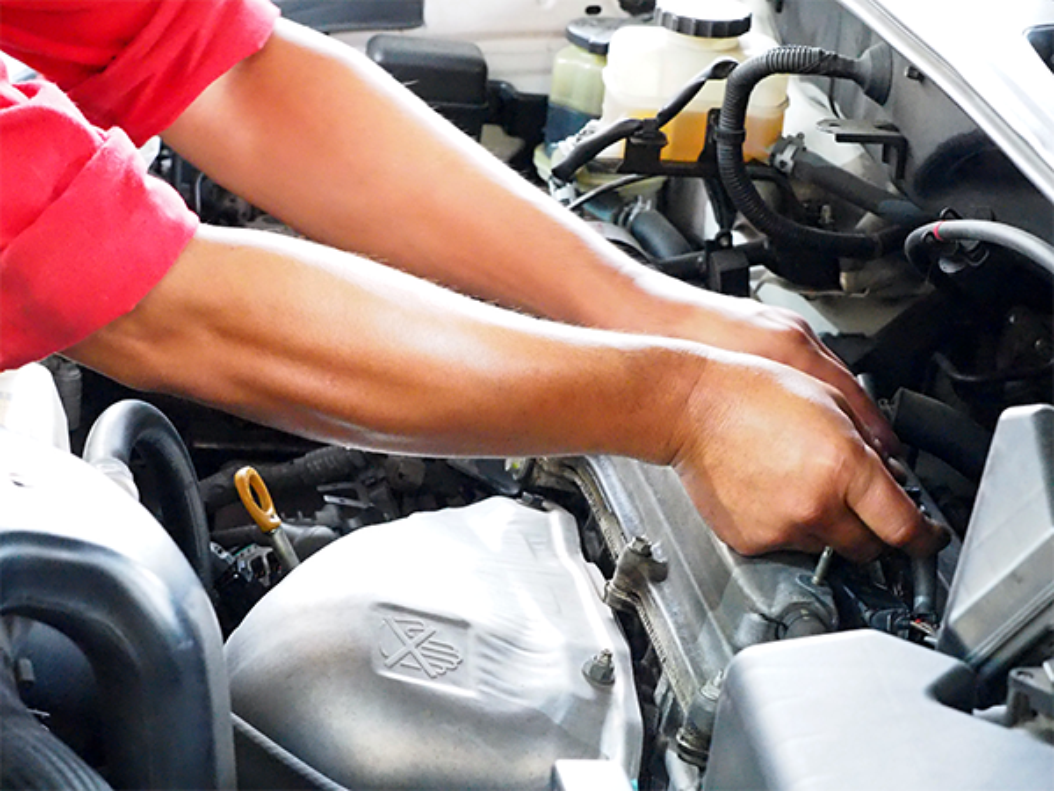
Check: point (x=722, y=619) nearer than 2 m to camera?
Yes

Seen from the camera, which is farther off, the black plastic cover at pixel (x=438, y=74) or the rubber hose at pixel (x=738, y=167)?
black plastic cover

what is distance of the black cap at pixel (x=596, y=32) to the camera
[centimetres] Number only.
168.3

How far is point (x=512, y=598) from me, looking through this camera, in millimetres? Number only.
1132

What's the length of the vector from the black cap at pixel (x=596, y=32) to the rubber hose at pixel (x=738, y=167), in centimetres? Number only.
37.9

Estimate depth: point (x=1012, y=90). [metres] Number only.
1.087

